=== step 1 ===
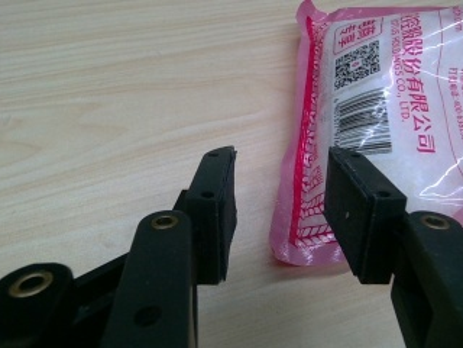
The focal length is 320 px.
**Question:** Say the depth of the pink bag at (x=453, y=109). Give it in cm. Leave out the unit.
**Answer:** 11.8

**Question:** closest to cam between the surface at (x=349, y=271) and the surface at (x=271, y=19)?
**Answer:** surface at (x=349, y=271)

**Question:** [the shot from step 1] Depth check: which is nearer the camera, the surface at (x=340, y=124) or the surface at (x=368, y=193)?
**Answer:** surface at (x=368, y=193)

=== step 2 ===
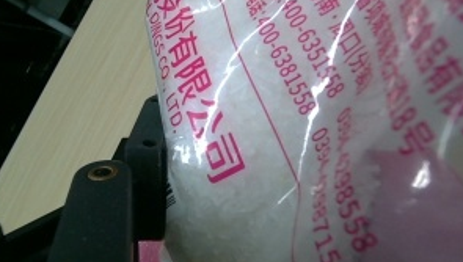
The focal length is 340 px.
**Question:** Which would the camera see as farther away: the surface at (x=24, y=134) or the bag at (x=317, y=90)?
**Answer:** surface at (x=24, y=134)

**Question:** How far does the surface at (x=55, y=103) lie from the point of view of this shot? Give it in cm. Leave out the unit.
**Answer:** 41.9

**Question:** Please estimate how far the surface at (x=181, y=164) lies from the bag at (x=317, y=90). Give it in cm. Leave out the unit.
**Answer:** 2.6

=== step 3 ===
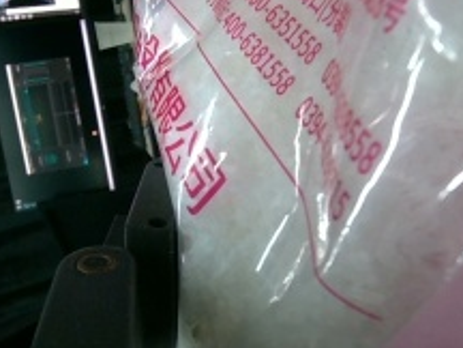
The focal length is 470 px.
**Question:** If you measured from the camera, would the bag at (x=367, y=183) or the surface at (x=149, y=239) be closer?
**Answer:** bag at (x=367, y=183)

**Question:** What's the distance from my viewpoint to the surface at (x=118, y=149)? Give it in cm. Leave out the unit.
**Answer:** 178.1

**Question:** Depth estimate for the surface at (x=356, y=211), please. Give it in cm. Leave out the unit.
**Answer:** 6.6

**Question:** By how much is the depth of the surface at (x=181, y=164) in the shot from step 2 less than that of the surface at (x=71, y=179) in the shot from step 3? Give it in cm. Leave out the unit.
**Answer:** 175.5

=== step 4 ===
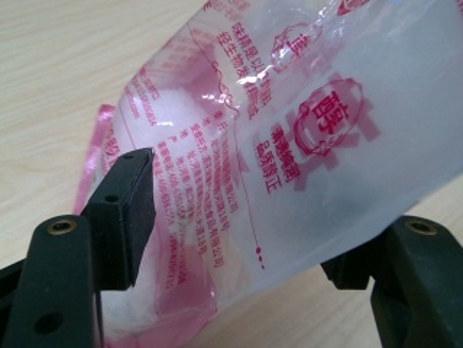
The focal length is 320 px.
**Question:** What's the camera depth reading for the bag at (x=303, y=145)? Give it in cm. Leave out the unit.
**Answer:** 7.9

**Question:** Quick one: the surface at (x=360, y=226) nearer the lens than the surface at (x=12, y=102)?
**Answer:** yep

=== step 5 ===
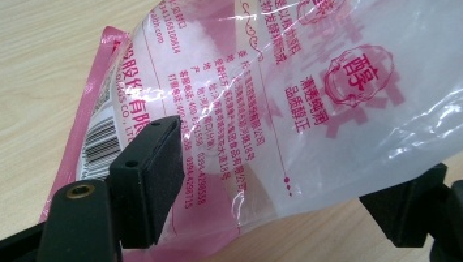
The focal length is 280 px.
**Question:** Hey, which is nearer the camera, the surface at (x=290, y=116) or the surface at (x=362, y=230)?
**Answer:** surface at (x=290, y=116)

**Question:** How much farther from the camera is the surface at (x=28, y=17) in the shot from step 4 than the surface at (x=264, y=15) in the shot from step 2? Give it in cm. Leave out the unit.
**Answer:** 22.5

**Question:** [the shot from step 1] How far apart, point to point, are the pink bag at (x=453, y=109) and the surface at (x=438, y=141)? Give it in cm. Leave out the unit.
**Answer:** 1.7

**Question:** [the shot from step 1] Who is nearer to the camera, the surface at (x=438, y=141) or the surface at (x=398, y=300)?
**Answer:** surface at (x=398, y=300)

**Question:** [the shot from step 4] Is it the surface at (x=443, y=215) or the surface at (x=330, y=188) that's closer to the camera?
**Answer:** surface at (x=330, y=188)

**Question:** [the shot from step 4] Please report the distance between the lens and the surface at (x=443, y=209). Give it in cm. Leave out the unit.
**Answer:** 19.5

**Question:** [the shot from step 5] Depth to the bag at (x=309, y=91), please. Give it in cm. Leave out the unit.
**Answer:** 7.9

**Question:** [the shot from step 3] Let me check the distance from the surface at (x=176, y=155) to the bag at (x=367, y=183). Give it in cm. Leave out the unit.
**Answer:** 4.4

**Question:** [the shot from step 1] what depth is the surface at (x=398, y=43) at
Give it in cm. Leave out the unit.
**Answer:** 12.7

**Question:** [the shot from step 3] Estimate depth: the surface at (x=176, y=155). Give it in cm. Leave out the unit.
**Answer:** 9.7

